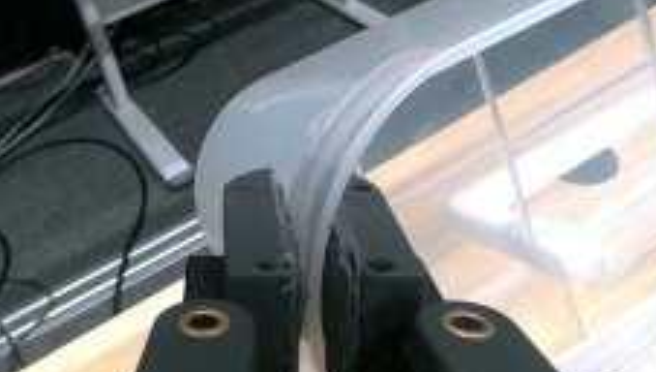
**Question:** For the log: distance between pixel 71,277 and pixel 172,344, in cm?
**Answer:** Straight line: 133.0 cm.

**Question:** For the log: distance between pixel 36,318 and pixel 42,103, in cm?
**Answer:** Straight line: 72.5 cm.

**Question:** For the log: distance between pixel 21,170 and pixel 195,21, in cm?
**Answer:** Straight line: 75.5 cm.

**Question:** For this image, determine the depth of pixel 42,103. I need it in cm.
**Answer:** The camera is 167.8 cm from pixel 42,103.

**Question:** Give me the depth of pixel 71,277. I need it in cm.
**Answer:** Its depth is about 127.5 cm.

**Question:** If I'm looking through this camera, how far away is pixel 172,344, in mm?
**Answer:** The camera is 67 mm from pixel 172,344.

